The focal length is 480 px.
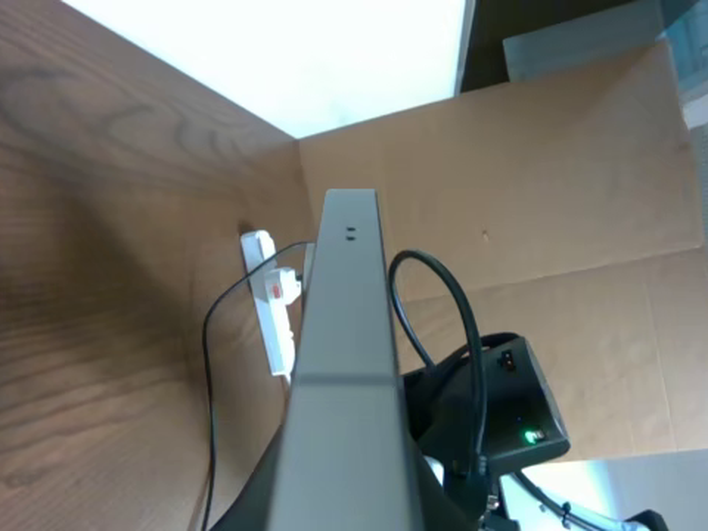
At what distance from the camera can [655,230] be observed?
0.945 m

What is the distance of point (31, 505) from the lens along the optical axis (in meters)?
0.287

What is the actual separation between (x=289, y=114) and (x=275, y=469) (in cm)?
91.6

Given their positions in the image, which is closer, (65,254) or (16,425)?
(16,425)

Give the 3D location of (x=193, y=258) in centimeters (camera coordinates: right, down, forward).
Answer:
(-18.2, -0.8, 54.5)

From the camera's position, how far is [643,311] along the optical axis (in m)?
0.962

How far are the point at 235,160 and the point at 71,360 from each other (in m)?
0.452

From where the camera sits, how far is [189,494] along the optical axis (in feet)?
1.452

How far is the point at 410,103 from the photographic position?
1021 millimetres

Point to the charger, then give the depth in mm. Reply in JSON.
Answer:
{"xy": [282, 283], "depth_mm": 666}

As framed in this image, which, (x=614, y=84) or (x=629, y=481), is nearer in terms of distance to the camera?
(x=614, y=84)

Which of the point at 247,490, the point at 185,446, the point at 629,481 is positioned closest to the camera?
the point at 247,490

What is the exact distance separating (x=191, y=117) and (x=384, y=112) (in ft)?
1.779

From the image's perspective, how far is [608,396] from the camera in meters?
0.990

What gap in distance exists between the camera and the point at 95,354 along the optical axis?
0.366 metres

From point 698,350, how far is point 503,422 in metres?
0.927

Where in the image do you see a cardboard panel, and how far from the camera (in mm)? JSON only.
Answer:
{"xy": [570, 176], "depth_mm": 977}

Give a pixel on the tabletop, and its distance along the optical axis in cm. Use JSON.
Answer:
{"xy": [24, 295], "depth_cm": 31.4}

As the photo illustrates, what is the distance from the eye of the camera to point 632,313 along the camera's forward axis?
3.173 ft

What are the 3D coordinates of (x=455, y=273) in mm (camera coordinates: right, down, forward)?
(219, 17, 1042)
